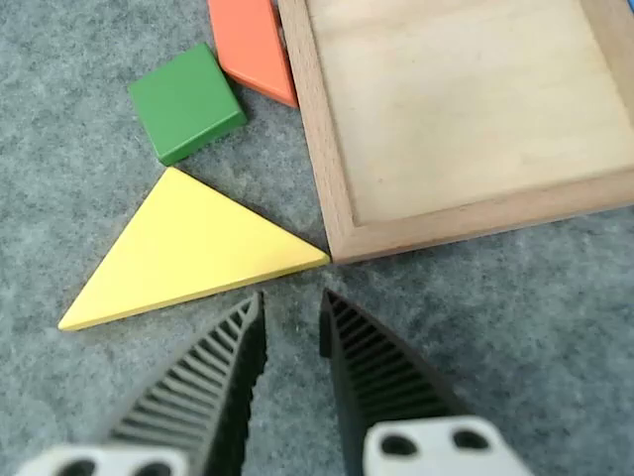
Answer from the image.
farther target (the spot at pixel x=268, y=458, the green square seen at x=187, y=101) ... green square seen at x=187, y=101
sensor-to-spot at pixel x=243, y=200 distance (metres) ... 0.160
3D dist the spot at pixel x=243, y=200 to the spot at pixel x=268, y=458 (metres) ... 0.085
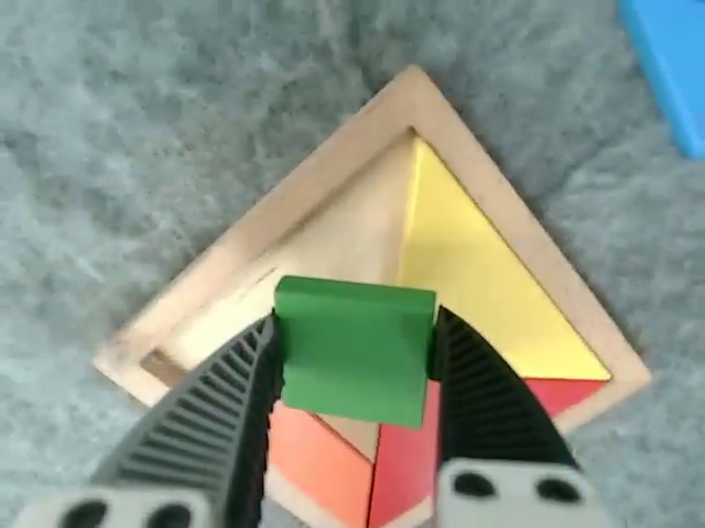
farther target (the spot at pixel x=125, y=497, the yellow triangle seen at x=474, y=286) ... yellow triangle seen at x=474, y=286
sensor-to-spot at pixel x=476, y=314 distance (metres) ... 0.143
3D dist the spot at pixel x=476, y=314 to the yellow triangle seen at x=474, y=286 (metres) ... 0.009
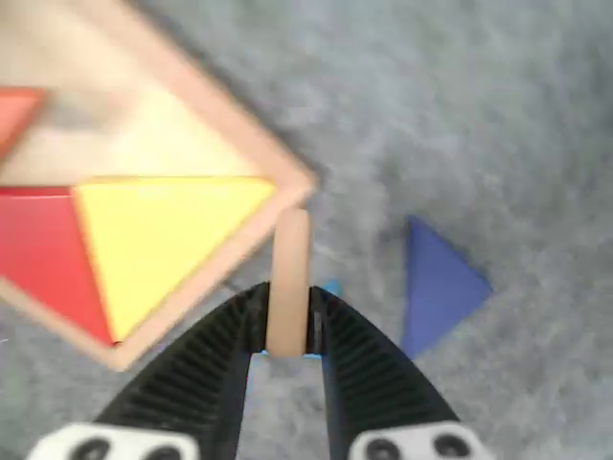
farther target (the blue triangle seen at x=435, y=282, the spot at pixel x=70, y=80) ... blue triangle seen at x=435, y=282
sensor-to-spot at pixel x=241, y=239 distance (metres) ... 0.160
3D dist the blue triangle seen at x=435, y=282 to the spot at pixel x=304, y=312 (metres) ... 0.073
